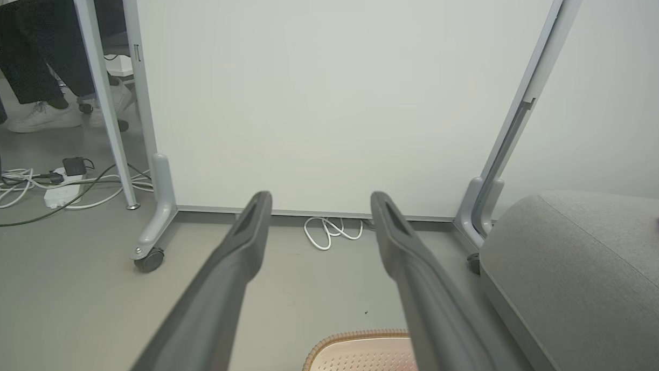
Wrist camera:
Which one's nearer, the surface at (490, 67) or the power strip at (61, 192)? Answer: It's the surface at (490, 67).
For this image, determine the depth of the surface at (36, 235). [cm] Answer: Approximately 70.7 centimeters.
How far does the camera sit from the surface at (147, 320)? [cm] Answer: I'd estimate 55.6 centimeters.
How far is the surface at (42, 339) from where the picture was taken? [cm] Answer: 48.6 centimeters, roughly.
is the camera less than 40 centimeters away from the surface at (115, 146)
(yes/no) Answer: no
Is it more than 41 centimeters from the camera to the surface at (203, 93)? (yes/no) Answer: yes
